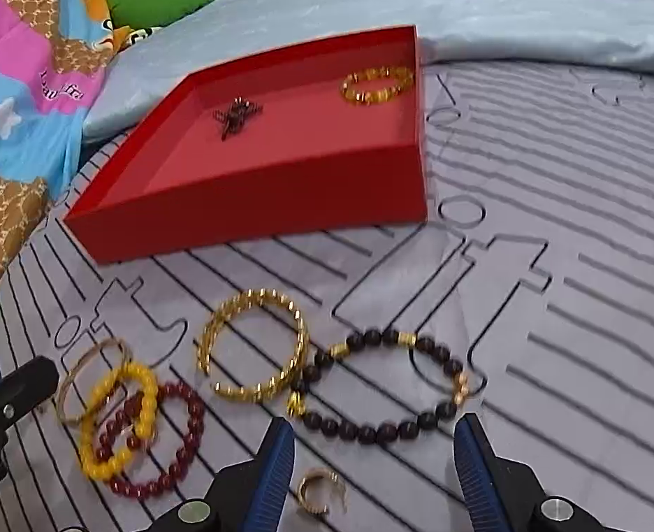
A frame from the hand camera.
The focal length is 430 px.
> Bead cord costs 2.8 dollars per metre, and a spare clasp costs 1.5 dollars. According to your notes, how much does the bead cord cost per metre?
The bead cord costs 2.8 dollars per metre.
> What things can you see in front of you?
I can see an open red box, several beaded and gold-coloured bracelets, a small gold ring-like piece, a dark cross-shaped item and patterned fabric.
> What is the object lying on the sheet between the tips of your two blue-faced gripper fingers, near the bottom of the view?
It is a small gold-coloured ring-like piece of jewellery.
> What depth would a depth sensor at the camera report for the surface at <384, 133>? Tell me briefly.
About 310mm from the camera.
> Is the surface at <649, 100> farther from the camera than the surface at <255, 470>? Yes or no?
Yes
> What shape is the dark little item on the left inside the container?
It is shaped like a cross.
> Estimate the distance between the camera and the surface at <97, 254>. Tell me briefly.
286mm or so.
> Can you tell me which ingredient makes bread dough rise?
Yeast
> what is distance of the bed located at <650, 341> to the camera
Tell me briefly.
147mm or so.
